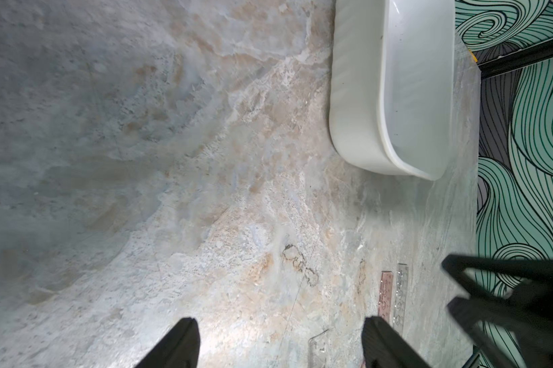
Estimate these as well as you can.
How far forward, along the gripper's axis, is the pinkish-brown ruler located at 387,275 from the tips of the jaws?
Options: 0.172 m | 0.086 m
0.172 m
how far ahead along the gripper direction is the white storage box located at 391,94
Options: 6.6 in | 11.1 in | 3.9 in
11.1 in
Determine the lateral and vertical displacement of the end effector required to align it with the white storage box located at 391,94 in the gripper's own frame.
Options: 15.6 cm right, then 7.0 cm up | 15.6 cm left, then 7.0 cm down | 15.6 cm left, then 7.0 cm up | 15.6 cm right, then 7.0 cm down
15.6 cm right, then 7.0 cm up
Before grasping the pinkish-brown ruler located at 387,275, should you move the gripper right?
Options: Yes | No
Yes
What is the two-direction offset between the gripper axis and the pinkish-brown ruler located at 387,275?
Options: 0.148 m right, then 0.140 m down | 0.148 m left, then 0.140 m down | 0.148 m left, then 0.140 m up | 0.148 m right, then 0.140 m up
0.148 m right, then 0.140 m down
